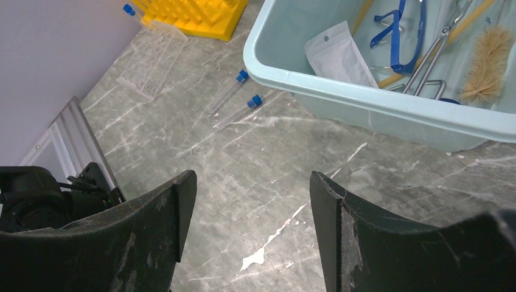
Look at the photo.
Operator: Checking: how far is the teal bin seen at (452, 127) from my camera right now?
(A) 4 cm
(B) 15 cm
(C) 8 cm
(D) 2 cm
Robot: (B) 15 cm
Operator: Please estimate how far the small brush lies ahead of the gripper tips along its pointing axis.
(A) 12 cm
(B) 22 cm
Robot: (A) 12 cm
Operator: What is the remaining forward travel for the fingers to reach the white pouch?
(A) 19 cm
(B) 41 cm
Robot: (A) 19 cm
Operator: The small brush is on the left or the right of the end effector?
(A) right
(B) left
Robot: (A) right
Operator: Camera view: the teal bin left or right of the gripper?
(A) left
(B) right
Robot: (B) right
Operator: How far apart sideways are the gripper tips and the white pouch, and in what direction?
(A) right: 9 cm
(B) left: 9 cm
Robot: (A) right: 9 cm
